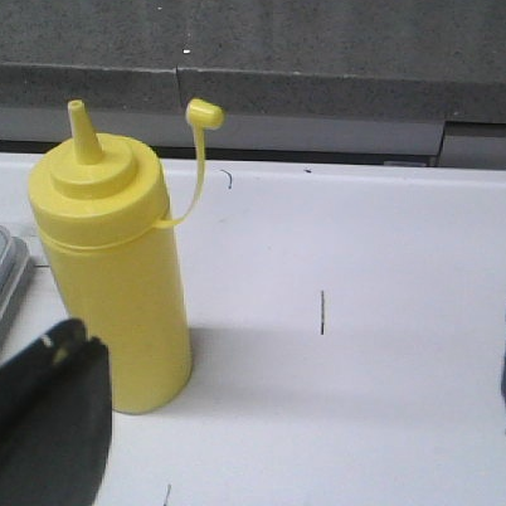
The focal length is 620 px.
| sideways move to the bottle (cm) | left: 8.8 |
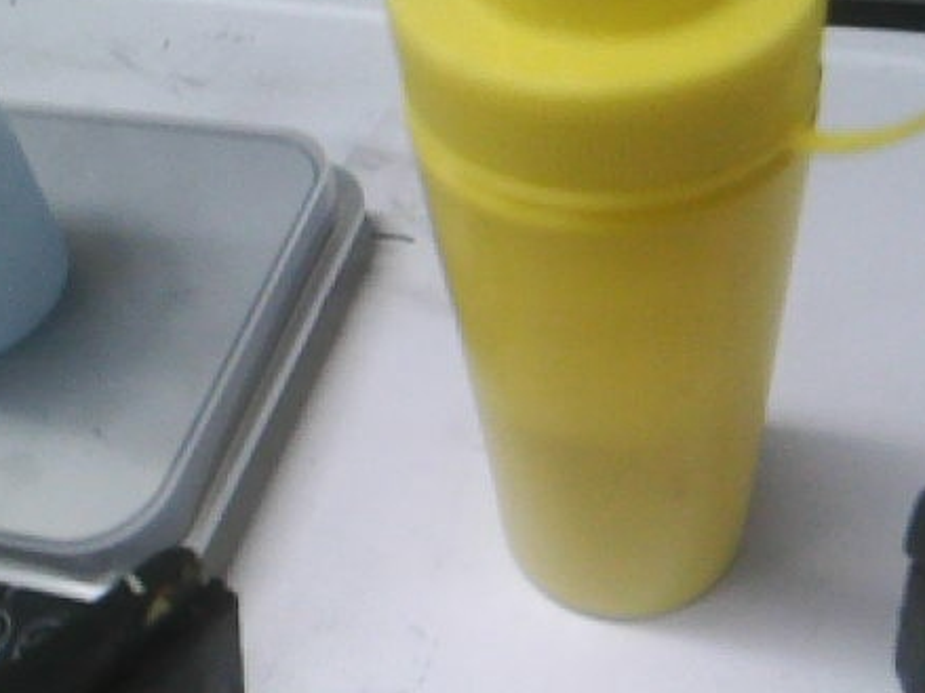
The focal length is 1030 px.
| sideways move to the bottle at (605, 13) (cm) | right: 0.5 |
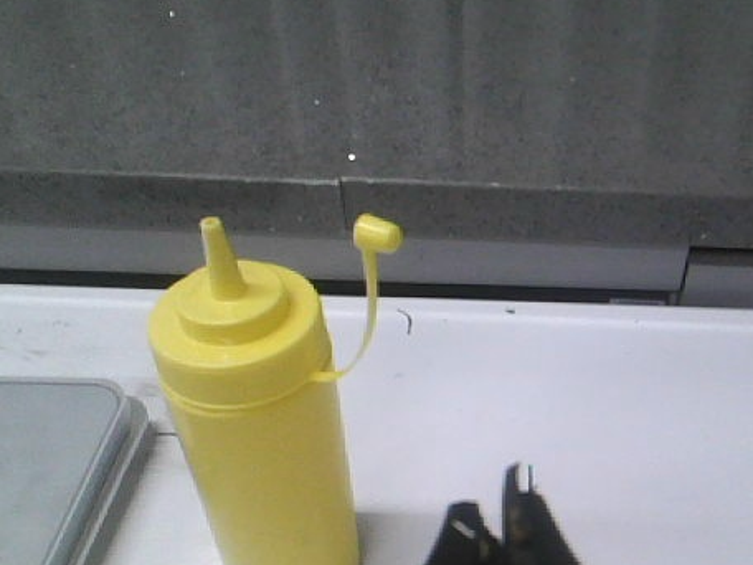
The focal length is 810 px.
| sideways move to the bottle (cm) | left: 8.6 |
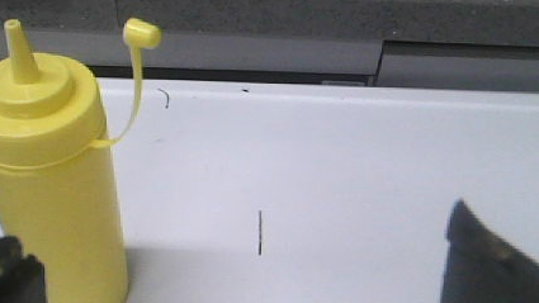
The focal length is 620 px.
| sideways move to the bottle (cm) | left: 8.8 |
